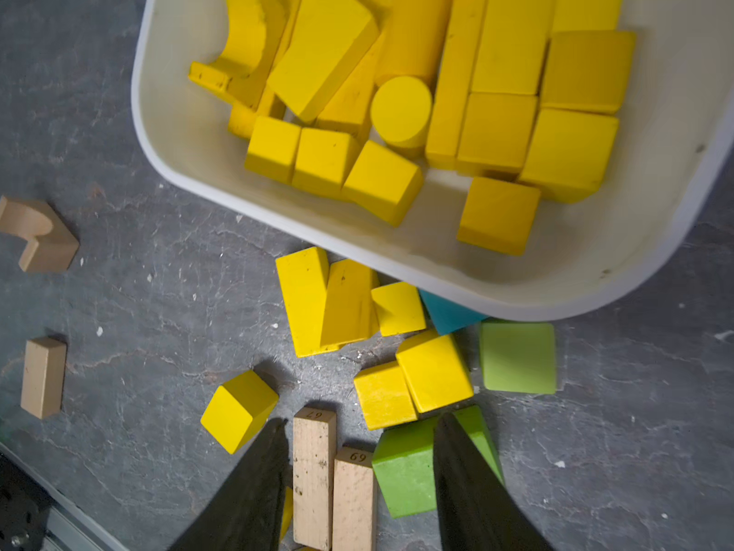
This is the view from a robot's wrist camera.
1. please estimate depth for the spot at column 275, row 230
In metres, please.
Approximately 0.211 metres.
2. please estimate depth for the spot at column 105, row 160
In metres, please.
Approximately 0.251 metres.
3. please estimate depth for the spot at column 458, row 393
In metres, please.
Approximately 0.154 metres.
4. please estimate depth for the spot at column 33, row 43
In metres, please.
Approximately 0.270 metres.
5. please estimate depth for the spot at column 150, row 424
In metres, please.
Approximately 0.246 metres.
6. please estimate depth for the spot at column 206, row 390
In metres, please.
Approximately 0.231 metres.
